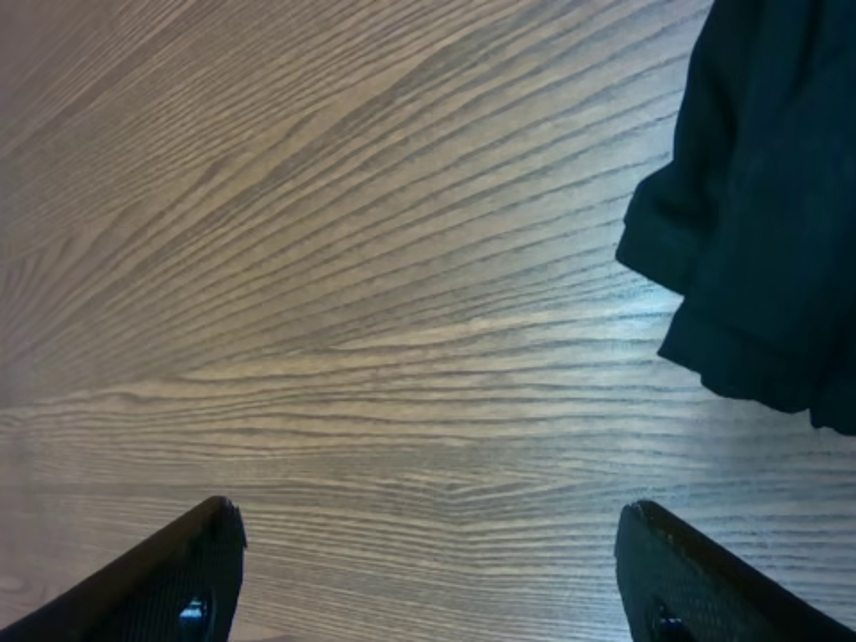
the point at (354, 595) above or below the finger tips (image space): below
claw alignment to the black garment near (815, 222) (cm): 10.9 to the right, 2.9 up
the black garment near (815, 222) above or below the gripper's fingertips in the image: above
